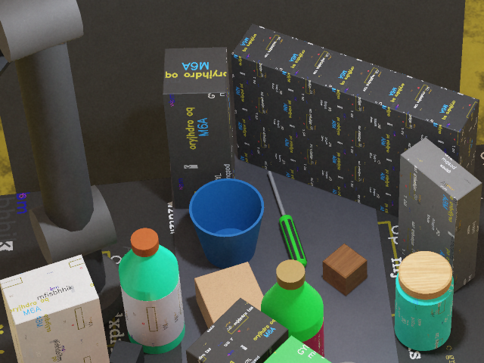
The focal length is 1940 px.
I need to know which of pixel 61,67 and the screwdriver located at 289,231 is farther from the camera.
Answer: The screwdriver located at 289,231.
How far is pixel 43,326 from where the picture was taken?
Answer: About 6.8 ft.
I need to know if the cup located at 227,220 is closer than 10 ft to the camera.
Answer: Yes.
From where this photo was taken, how far away is the bottle located at 151,294?
Answer: About 7.0 ft.
Please determine whether pixel 157,107 is closer to the camera than pixel 429,190.
Answer: No.
Is distance camera to the jar located at 423,301 smaller than 20 ft?
Answer: Yes.
